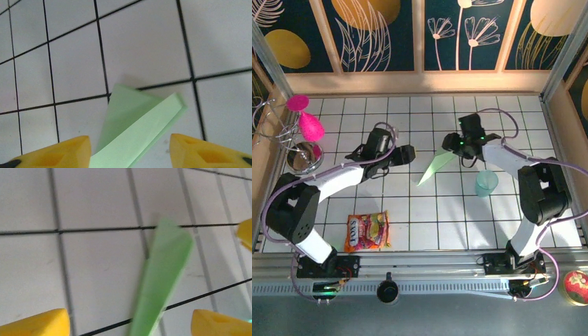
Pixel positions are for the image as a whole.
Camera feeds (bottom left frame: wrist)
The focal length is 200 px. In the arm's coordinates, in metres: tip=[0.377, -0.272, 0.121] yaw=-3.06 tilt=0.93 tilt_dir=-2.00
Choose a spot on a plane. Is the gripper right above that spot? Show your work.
Plane: at (163, 280)
Where the gripper would land: (63, 314)
Gap right in the image ≈ 0.117 m
Gap up in the image ≈ 0.039 m
Image right, in the arm's axes = (cos(yaw), sin(yaw)) = (cos(-3.06), sin(-3.06)) = (-0.997, -0.082)
Image up, in the arm's axes = (-sin(yaw), cos(yaw)) = (0.082, -0.997)
Move = gap right · image right + gap up · image up = 0.117 · (-0.997, -0.082) + 0.039 · (0.082, -0.997) = (-0.113, -0.048) m
Target = tip + move = (0.377, -0.272) + (-0.113, -0.048) = (0.264, -0.320) m
Distance to move = √((-0.113)² + (-0.048)²) = 0.123 m
Lined up (within 0.02 m)? 0.123 ≥ 0.02, so no
